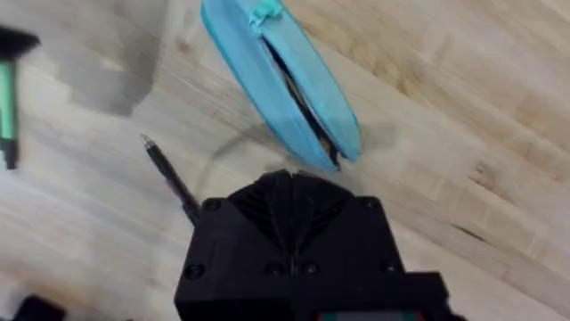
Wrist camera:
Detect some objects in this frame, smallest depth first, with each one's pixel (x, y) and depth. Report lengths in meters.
1. green and black tool: [14, 44], 0.185 m
2. light blue pencil case: [290, 85], 0.290 m
3. black pen: [191, 207], 0.367 m

